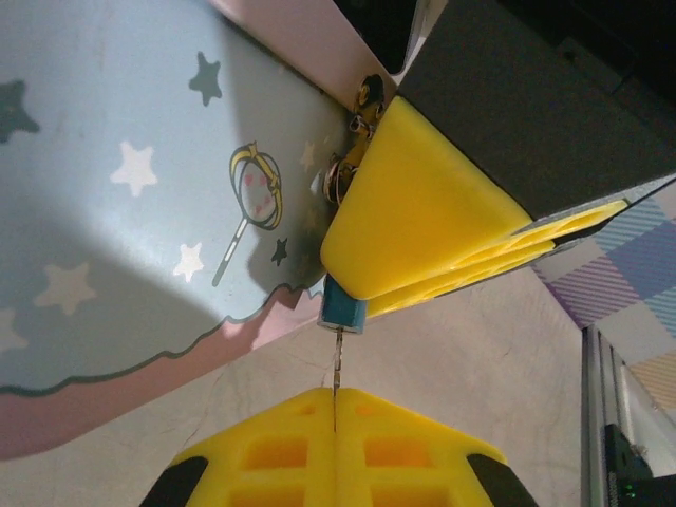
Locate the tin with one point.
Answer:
(127, 211)

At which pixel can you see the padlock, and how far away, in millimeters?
[343, 312], 89 millimeters

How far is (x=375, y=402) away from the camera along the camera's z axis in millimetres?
82

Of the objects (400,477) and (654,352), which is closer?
(400,477)

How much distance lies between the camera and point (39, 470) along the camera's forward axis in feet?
0.461

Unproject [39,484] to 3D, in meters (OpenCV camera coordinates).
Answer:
(-0.099, 0.078, 0.139)

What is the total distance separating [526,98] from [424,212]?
28mm

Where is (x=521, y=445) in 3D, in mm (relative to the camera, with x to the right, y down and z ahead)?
(155, 156, 337)

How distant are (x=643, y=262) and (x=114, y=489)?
689 millimetres

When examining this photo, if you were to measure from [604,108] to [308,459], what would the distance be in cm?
8.0

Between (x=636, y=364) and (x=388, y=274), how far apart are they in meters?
0.740

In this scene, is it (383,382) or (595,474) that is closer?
(383,382)

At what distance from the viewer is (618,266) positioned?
1.985ft

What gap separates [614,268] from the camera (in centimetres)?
60.9

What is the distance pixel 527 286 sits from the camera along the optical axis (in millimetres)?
542

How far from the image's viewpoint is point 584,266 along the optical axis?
2.054ft

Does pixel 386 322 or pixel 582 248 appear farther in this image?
pixel 582 248

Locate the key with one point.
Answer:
[336, 367]

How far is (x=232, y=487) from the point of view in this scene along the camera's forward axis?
0.058m

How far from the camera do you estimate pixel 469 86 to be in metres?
0.077

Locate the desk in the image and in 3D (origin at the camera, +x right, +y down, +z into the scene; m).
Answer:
(454, 358), at (0.101, 0.086, 0.342)
